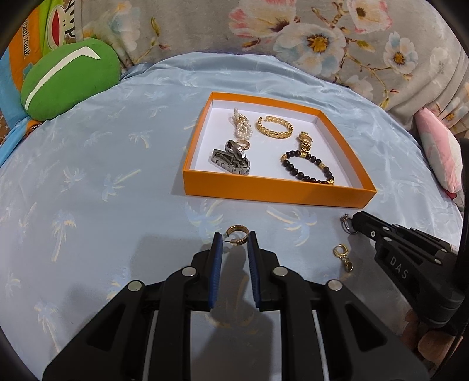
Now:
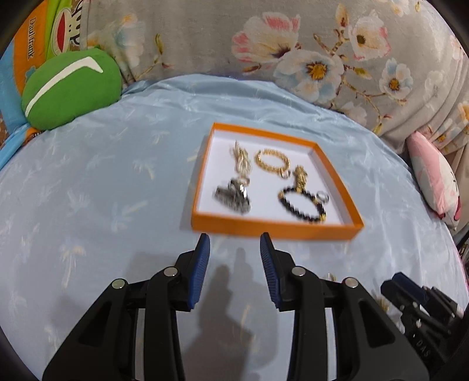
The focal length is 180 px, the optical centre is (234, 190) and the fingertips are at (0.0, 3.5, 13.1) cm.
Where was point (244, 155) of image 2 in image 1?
[244, 121]
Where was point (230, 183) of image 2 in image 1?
[228, 146]
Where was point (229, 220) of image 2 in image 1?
[226, 179]
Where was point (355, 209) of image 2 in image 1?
[366, 175]
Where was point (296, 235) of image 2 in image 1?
[301, 197]
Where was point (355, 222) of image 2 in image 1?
[366, 187]
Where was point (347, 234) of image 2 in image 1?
[358, 200]
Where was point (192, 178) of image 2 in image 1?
[188, 144]
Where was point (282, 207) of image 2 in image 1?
[285, 170]
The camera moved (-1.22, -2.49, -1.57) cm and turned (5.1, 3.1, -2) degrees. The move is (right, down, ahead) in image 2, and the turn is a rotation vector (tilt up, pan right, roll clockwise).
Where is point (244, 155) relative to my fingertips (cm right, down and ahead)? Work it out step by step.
In image 1: (244, 121)
Lens distortion: too large to triangulate
Depth by eye ~ 27.6 cm
Right of the camera = (x - centre x) * depth / focal length = (244 - 234) * 27.6 / 180 = 1.5 cm
Down from the camera = (y - centre y) * depth / focal length = (155 - 190) * 27.6 / 180 = -5.4 cm
From the fingertips = (right, down, depth) - fingertips = (1.5, -5.4, 27.6) - (0.0, 3.5, 13.1) = (1.5, -8.9, 14.5) cm
Would the fingertips close on that exact spot? no
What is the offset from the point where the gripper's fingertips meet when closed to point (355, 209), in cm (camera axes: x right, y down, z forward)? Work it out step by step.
In image 1: (366, 175)
Lens distortion: too large to triangulate
Depth by eye ~ 20.4 cm
Right of the camera ~ 16.5 cm
Down from the camera ~ 2.6 cm
From the fingertips = (right, down, depth) - fingertips = (16.5, 2.6, 20.4) - (0.0, 3.5, 13.1) = (16.5, -0.9, 7.3) cm
Would the fingertips close on that exact spot? no
